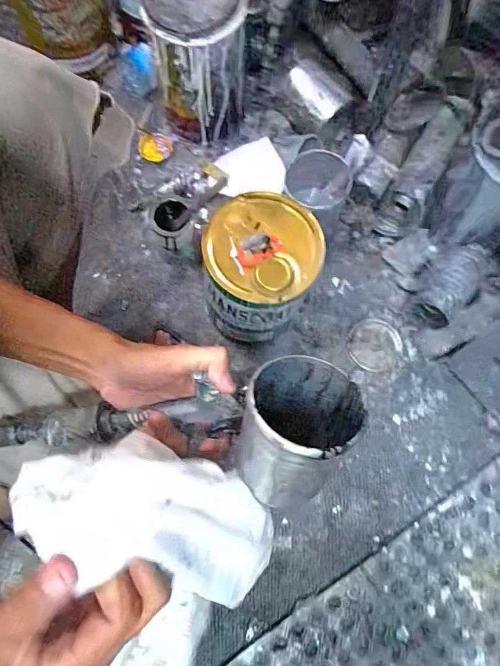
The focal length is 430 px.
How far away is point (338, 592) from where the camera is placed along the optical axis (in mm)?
633

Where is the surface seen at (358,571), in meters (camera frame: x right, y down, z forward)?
(0.168, 0.376, 0.644)

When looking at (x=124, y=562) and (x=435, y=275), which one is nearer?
(x=124, y=562)

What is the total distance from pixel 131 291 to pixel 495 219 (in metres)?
0.606

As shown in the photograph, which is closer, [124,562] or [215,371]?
[124,562]

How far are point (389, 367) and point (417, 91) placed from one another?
465mm

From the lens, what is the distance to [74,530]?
217mm

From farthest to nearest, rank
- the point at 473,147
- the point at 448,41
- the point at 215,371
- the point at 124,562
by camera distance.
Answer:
the point at 448,41, the point at 473,147, the point at 215,371, the point at 124,562

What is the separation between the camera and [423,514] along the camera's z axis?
67.2cm

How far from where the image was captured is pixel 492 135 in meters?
0.656

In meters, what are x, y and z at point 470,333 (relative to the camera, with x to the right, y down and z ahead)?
(0.364, 0.005, 0.732)

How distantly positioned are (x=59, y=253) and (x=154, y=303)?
0.345 m

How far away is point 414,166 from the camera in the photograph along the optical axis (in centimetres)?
73.3

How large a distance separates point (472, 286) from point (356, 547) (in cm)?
45.3

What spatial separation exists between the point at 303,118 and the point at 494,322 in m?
0.510

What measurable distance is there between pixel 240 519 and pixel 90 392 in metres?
0.280

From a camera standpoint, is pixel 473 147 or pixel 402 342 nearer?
pixel 473 147

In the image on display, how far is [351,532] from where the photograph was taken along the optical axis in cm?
67.1

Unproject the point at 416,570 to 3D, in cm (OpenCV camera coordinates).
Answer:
(25.8, 37.2, 64.6)

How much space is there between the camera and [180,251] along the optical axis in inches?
30.84

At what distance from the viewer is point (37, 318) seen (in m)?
0.363

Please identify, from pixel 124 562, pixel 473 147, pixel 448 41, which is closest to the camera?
pixel 124 562

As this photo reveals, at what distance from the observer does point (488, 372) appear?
722 mm
